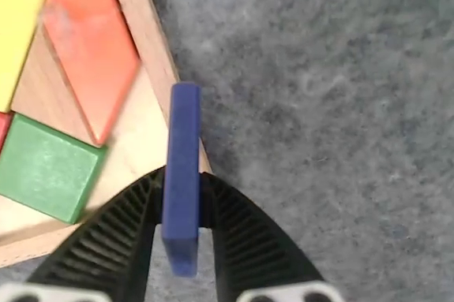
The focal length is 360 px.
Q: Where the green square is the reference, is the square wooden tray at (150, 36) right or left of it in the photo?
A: Right.
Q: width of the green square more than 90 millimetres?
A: No.
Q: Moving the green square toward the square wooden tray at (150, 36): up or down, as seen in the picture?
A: Up.
